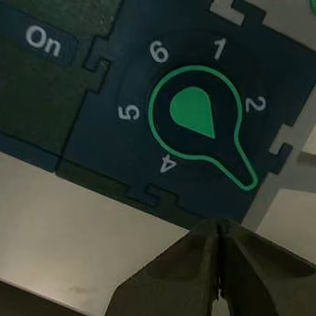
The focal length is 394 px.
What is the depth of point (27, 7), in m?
0.179
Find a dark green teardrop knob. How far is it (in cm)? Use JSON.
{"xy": [192, 118], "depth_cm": 17.6}
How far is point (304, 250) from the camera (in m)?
0.319
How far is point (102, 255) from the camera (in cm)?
31.4
